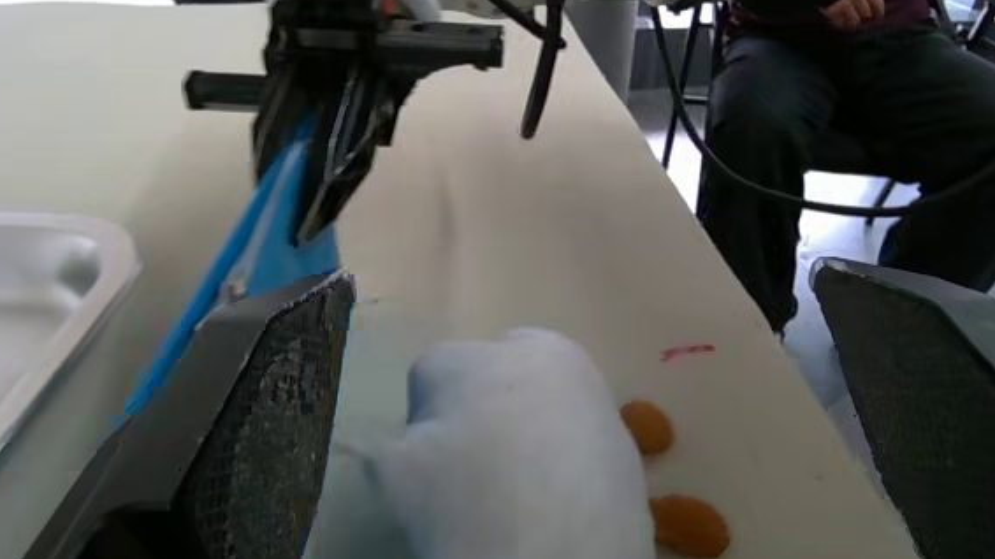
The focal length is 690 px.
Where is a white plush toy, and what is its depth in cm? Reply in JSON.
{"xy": [512, 477], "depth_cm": 15.5}
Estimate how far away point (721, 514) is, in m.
0.199
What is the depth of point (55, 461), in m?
0.205
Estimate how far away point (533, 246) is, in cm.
31.6
